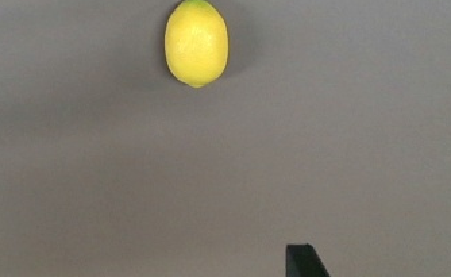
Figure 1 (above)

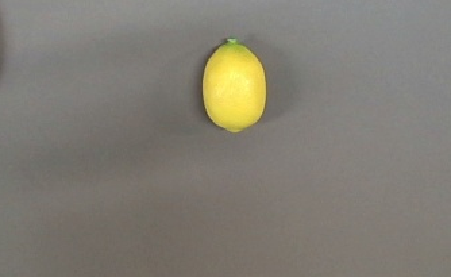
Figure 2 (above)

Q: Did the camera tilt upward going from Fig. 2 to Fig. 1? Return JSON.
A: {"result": "no"}
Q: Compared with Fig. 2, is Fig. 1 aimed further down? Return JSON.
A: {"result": "yes"}
